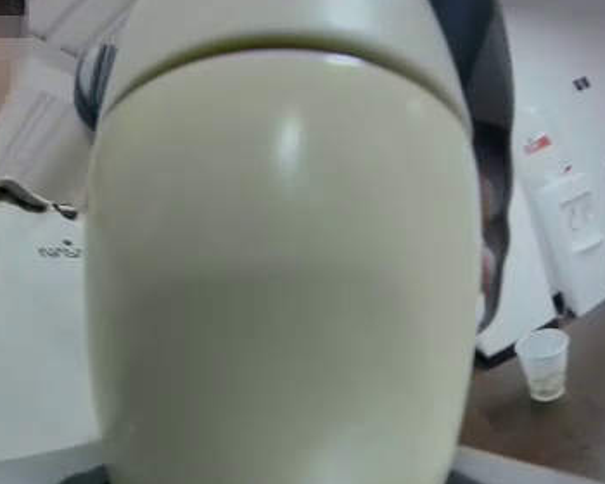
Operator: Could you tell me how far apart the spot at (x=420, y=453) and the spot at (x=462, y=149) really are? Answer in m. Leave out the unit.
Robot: 0.086
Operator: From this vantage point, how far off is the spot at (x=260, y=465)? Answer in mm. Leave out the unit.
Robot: 43
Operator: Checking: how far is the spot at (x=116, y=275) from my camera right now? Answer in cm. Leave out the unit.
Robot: 5.3
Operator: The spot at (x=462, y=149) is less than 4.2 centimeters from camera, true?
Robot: Nope
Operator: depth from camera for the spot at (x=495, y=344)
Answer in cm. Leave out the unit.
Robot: 129.0
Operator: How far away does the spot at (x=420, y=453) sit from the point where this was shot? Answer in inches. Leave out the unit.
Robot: 2.0
